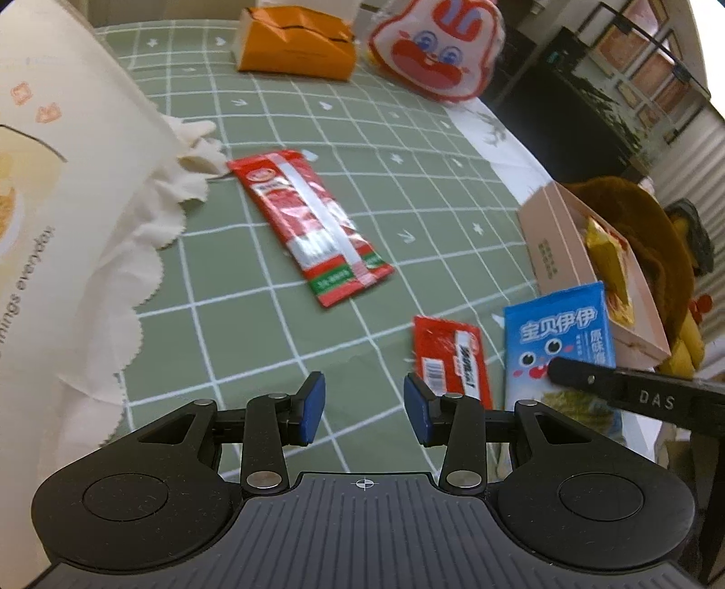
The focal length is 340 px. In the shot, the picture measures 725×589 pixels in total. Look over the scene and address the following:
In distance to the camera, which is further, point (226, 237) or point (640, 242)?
point (640, 242)

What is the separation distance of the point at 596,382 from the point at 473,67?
51.3cm

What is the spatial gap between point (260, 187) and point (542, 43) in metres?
2.451

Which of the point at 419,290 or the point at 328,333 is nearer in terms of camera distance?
the point at 328,333

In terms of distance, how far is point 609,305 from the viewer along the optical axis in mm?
323

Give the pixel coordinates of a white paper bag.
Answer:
(68, 204)

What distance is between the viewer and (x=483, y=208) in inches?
14.14

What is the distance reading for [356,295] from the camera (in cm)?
23.0

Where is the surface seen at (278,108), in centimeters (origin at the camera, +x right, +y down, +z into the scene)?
(-8.8, -19.9, 30.7)

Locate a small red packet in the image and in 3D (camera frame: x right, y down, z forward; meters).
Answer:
[451,356], at (0.060, 0.039, 0.226)

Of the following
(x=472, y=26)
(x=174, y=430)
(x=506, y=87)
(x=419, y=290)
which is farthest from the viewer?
(x=506, y=87)

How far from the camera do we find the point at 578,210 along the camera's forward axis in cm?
36.7

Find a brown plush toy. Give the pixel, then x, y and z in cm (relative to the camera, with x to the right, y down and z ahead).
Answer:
(644, 227), at (68.9, -17.7, 60.8)

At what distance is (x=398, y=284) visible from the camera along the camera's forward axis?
250 mm

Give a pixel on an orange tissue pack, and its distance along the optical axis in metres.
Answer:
[295, 45], 0.316 metres

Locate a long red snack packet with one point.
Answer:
[311,227]

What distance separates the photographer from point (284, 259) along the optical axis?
220 millimetres

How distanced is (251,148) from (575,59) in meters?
2.437

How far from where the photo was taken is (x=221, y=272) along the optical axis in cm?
19.7

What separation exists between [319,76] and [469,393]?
410mm

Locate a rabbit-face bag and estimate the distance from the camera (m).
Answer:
[435, 45], 0.404 m

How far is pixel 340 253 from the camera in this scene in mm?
231

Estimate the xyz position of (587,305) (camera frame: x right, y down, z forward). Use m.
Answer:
(0.161, 0.004, 0.207)
